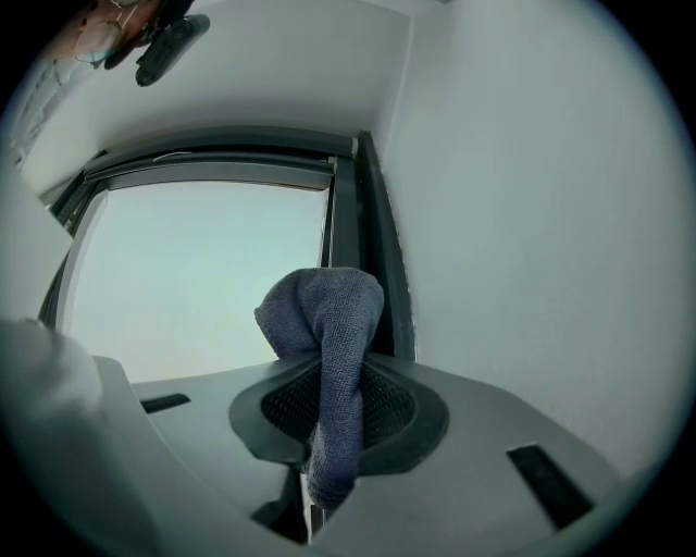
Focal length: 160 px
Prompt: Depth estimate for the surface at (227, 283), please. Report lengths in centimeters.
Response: 25.4 cm.

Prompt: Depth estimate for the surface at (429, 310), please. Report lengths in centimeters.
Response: 11.3 cm.

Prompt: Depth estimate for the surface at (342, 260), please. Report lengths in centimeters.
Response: 16.7 cm.

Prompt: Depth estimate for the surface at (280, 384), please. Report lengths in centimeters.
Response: 6.3 cm.

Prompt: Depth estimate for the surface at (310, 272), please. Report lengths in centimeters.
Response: 11.4 cm.

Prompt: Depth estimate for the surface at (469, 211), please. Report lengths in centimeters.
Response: 8.1 cm.

